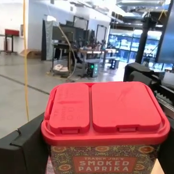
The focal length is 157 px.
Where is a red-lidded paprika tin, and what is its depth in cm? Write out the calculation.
Position in the image: (103, 113)
Endpoints: (40, 127), (169, 127)
Size in pixels = 169 - 40 = 129 px
True size ≈ 6.4 cm
Depth = focal length · true size / size in pixels = 157 · 6.4 / 129 = 7.8 cm
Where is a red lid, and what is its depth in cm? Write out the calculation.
Position in the image: (75, 144)
Endpoints: (44, 115), (163, 112)
Size in pixels = √((163 - 44)² + (115 - 112)²) = 119 px
True size ≈ 6.3 cm
Depth = focal length · true size / size in pixels = 157 · 6.3 / 119 = 8.3 cm
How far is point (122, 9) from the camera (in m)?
5.438
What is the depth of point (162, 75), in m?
0.181
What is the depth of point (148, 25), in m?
1.048
